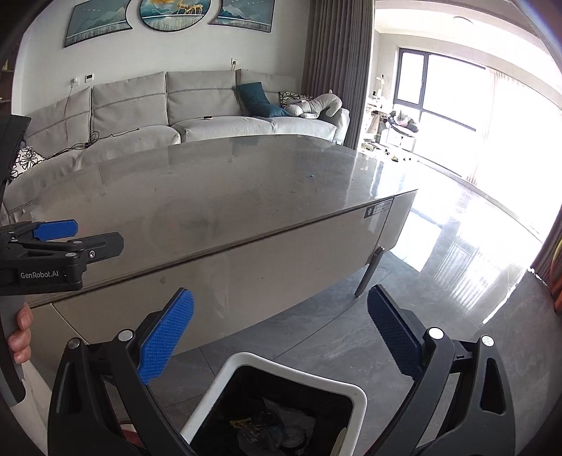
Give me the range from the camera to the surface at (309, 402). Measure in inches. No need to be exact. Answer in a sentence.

The estimated depth of the surface at (309, 402) from the camera is 11 in.

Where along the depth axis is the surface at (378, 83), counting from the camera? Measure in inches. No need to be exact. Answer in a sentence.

Measured from the camera, the surface at (378, 83) is 117 in away.

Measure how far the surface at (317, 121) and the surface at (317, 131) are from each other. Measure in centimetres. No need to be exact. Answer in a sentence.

The segment joining the surface at (317, 121) and the surface at (317, 131) has a length of 12 cm.

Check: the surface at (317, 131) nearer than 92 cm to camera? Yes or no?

No

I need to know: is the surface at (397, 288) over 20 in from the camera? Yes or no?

Yes

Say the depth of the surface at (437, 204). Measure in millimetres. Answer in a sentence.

The estimated depth of the surface at (437, 204) from the camera is 1658 mm.

